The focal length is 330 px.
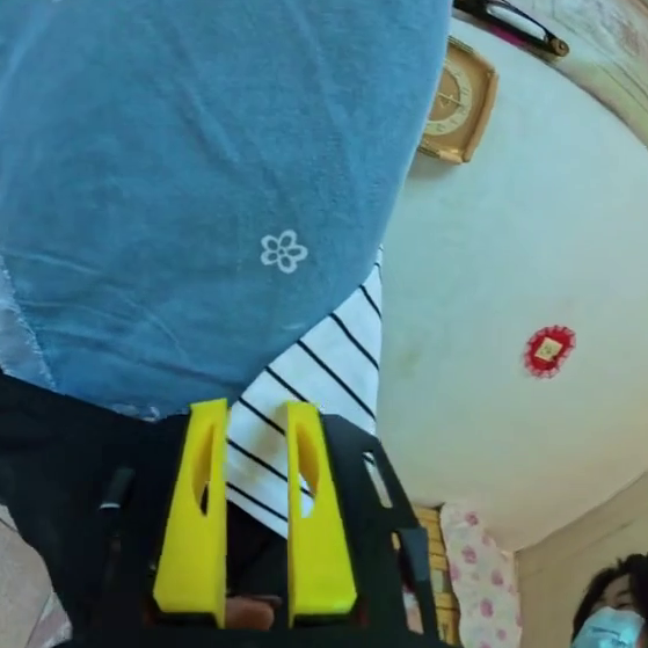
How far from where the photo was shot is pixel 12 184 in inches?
8.29

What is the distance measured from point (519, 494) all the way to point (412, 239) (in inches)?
99.03

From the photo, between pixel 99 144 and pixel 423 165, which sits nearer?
pixel 99 144

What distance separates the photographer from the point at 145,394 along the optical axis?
37.5 cm

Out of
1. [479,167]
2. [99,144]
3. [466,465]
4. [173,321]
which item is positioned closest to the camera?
[99,144]

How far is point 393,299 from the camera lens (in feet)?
5.720

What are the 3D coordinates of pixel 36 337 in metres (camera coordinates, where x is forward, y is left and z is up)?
(0.331, 0.384, 0.007)

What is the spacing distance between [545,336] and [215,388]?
6.329ft

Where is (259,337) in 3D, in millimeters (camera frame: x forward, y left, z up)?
(317, 63, -12)

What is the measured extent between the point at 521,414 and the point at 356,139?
2343 mm

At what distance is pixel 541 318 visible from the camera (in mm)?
1634

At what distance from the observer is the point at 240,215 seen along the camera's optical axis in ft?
0.830

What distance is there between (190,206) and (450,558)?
3349mm

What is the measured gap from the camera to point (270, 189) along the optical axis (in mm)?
241

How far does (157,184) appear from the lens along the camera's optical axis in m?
0.235

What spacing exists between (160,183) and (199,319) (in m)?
0.135

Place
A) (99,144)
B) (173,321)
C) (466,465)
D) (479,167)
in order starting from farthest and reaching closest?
(466,465)
(479,167)
(173,321)
(99,144)

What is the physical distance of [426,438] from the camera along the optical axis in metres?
2.321

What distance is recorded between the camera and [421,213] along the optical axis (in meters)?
1.469

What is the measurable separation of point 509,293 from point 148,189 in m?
1.761

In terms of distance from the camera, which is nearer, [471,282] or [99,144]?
[99,144]

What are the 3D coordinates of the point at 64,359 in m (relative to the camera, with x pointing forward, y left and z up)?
(0.354, 0.354, -0.029)

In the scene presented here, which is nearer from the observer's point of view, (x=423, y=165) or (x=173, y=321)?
(x=173, y=321)
